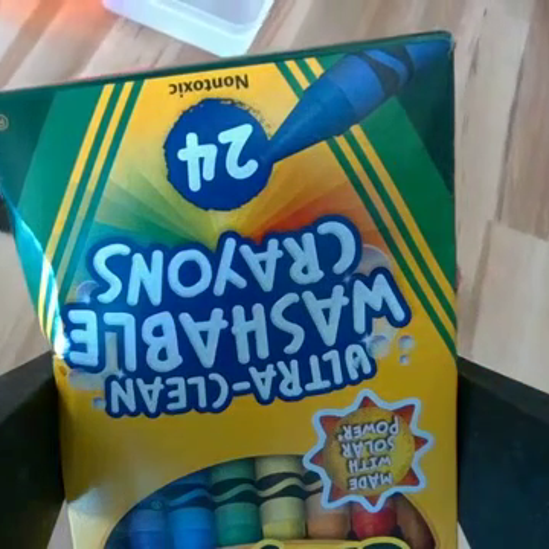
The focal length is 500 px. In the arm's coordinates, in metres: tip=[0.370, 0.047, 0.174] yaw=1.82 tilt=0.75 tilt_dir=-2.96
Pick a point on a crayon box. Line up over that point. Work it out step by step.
Crayon box: at (229, 188)
Spot straight below the gripper: (259, 365)
Offset right in the picture ≈ -0.010 m
Offset up in the picture ≈ 0.017 m
Picture right, in the arm's axes = (cos(yaw), sin(yaw)) = (cos(1.82), sin(1.82)) = (-0.247, 0.969)
Picture up, in the arm's axes = (-sin(yaw), cos(yaw)) = (-0.969, -0.247)
Move = offset right * picture right + offset up * picture up = -0.010 * (-0.247, 0.969) + 0.017 * (-0.969, -0.247) = (-0.014, -0.014) m
Goal = tip + move = (0.370, 0.047) + (-0.014, -0.014) = (0.356, 0.033) m
Distance to move = sqrt((-0.014)^2 + (-0.014)^2) = 0.01980 m
Already lined up (within 0.02 m)? 0.01980 < 0.02, so yes
